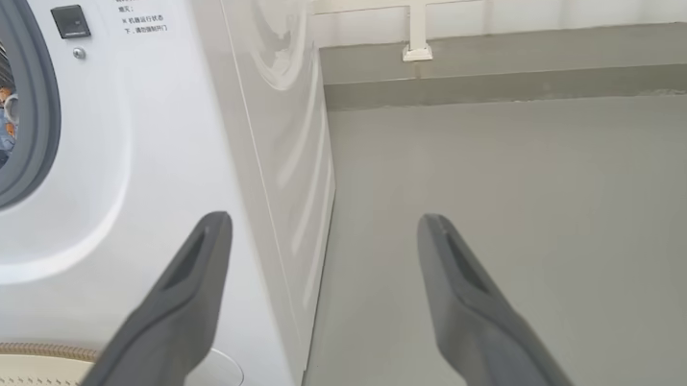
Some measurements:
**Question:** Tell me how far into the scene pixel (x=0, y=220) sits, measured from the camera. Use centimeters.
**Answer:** The camera is separated from pixel (x=0, y=220) by 41.6cm.

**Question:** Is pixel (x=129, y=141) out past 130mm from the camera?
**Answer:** yes

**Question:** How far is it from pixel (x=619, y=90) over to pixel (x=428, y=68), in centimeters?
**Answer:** As the crow flies, pixel (x=619, y=90) to pixel (x=428, y=68) is 38.6cm.

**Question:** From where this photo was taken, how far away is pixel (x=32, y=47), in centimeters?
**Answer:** Pixel (x=32, y=47) lies at roughly 30.2cm from the camera.

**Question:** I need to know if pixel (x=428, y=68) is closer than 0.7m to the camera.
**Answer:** no

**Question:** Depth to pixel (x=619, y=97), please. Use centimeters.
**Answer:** From the lens, pixel (x=619, y=97) is about 98.6cm away.

